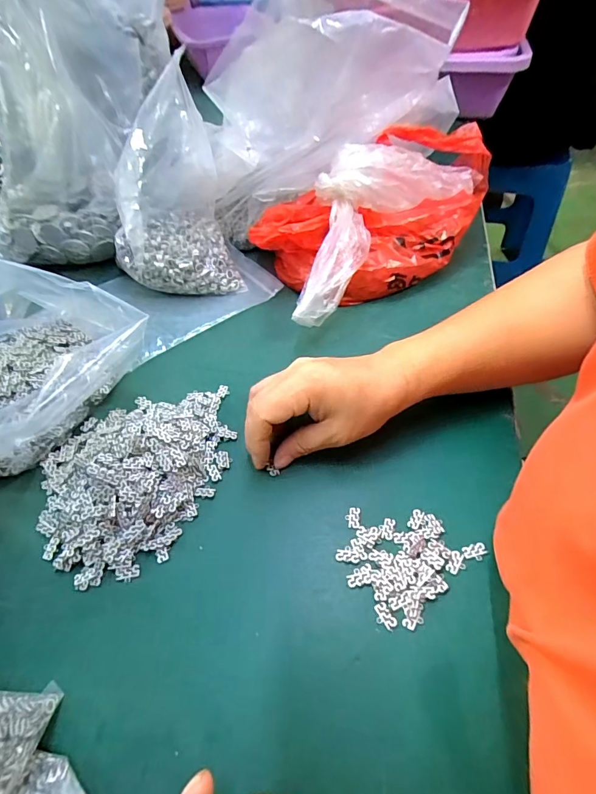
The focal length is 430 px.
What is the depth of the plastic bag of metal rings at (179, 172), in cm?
43.2
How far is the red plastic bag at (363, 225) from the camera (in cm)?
43.7
